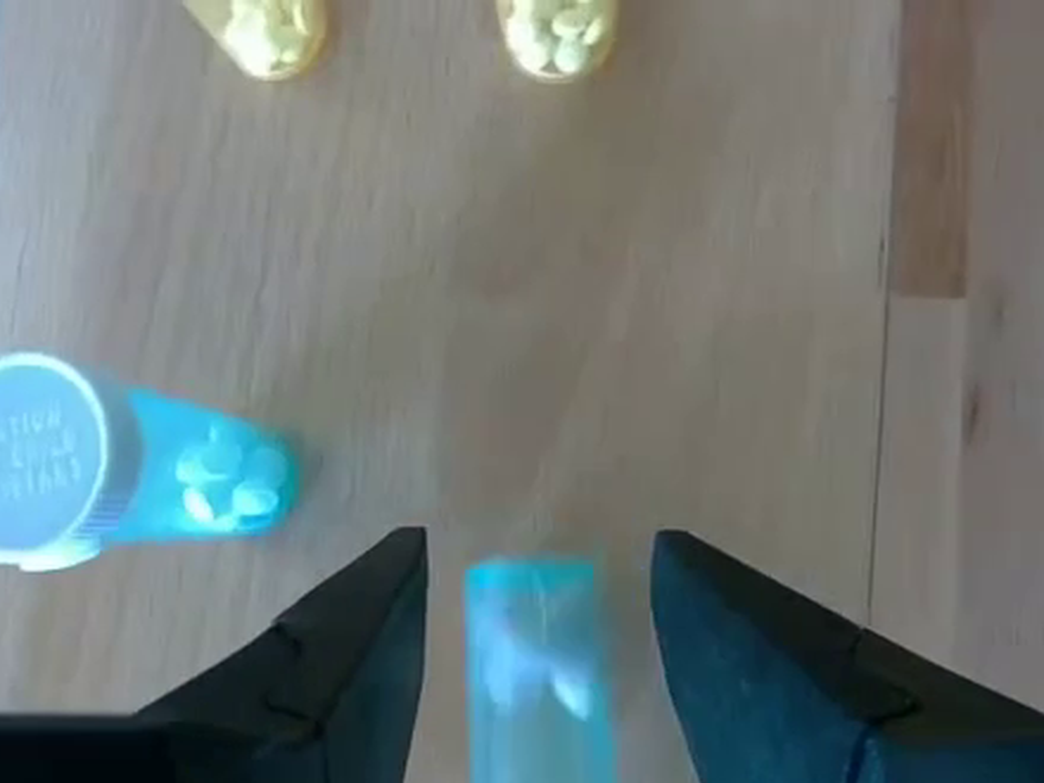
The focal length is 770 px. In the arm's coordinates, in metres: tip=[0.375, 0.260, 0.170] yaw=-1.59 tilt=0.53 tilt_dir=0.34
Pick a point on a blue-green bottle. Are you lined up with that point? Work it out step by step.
Blue-green bottle: at (539, 665)
Where the gripper would land: (575, 562)
Error right in the picture ≈ -0.007 m
Error up in the picture ≈ -0.018 m
Picture right, in the arm's axes = (cos(yaw), sin(yaw)) = (cos(-1.59), sin(-1.59)) = (-0.019, -1.000)
Picture up, in the arm's axes = (-sin(yaw), cos(yaw)) = (1.000, -0.019)
Move = error right × picture right + error up × picture up = -0.007 × (-0.019, -1.000) + (-0.018) × (1.000, -0.019) = (-0.018, 0.007) m
Goal = tip + move = (0.375, 0.260) + (-0.018, 0.007) = (0.357, 0.267) m
Length of the move = √((-0.018)² + 0.007²) = 0.019 m
Lined up (within 0.02 m)? 0.019 < 0.02, so yes
